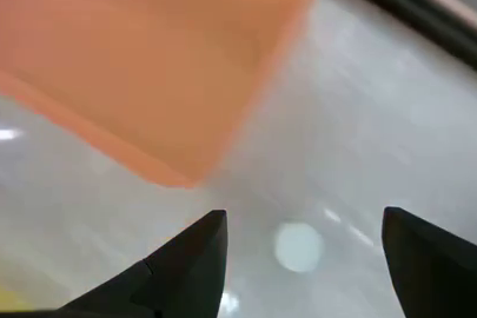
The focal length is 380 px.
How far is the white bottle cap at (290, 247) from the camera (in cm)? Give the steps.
Physical span ≈ 3.5 cm
Opposite edges: (273, 247), (323, 247)
Span in the image = 323 − 273 = 50 px
Depth = focal length × physical span ÷ span in the image = 380 × 3.5 ÷ 50 = 26.6 cm
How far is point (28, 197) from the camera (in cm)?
27.8
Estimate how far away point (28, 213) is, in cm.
27.6
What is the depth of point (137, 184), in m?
0.279
